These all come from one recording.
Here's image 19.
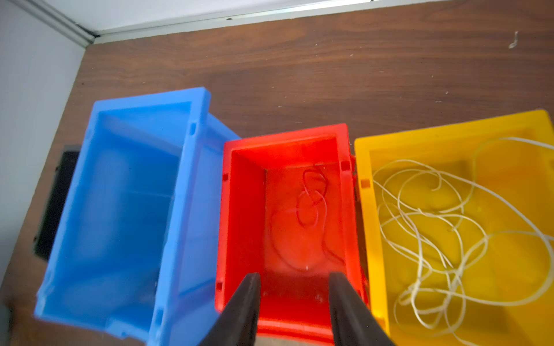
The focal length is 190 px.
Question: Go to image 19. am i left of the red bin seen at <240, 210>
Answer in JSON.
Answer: {"value": false}

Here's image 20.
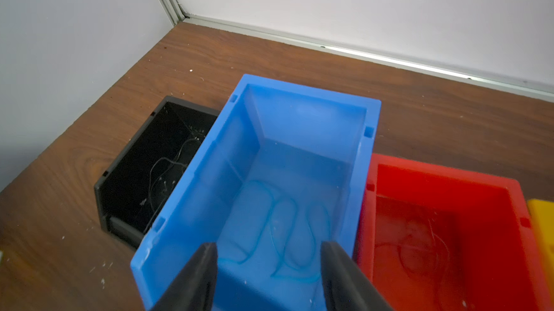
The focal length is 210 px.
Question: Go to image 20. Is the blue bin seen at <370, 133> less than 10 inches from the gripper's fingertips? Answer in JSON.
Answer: {"value": true}

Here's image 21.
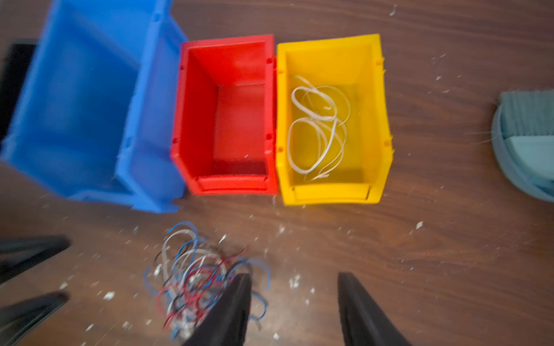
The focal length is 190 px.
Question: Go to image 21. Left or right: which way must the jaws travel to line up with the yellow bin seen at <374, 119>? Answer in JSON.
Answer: {"value": "right"}

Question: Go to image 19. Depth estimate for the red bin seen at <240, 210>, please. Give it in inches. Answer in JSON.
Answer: {"value_in": 7.8}

